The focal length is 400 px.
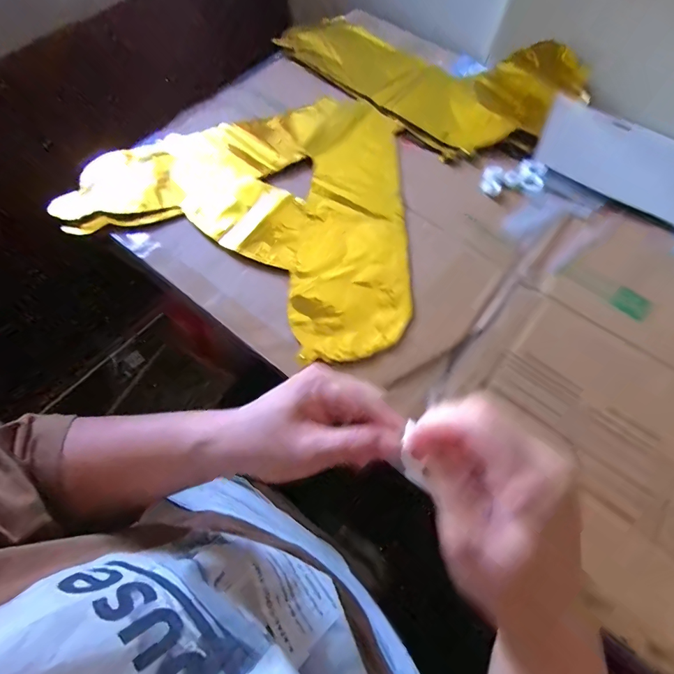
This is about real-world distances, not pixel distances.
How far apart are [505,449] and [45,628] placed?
21.5cm

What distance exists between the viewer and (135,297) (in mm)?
444

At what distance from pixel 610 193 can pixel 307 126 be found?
396 mm

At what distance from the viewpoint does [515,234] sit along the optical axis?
1.535 feet

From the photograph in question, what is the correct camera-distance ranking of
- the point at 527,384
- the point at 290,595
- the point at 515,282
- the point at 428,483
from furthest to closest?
the point at 515,282
the point at 527,384
the point at 290,595
the point at 428,483

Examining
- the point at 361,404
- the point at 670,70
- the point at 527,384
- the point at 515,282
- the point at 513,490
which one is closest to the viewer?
the point at 513,490

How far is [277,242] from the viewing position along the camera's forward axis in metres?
0.444

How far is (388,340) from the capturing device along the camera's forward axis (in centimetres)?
39.8

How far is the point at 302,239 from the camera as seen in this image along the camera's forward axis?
0.445 meters

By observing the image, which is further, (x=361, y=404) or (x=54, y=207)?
(x=54, y=207)

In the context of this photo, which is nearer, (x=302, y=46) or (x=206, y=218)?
(x=206, y=218)

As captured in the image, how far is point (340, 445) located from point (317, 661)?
19.6cm

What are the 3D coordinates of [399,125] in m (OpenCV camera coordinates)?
(0.084, -0.285, 0.535)

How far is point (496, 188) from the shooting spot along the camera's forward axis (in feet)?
1.622

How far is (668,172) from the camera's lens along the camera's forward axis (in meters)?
0.510

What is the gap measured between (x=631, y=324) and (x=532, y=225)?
15.2cm

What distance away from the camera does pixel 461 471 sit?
177 millimetres

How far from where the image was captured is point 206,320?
1.483 feet

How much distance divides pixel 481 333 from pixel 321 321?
0.166 metres

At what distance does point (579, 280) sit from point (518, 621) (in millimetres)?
384

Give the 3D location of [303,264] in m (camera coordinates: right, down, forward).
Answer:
(-0.036, -0.079, 0.435)

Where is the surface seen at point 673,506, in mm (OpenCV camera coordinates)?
(289, 145, 340)

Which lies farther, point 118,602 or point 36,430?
point 36,430
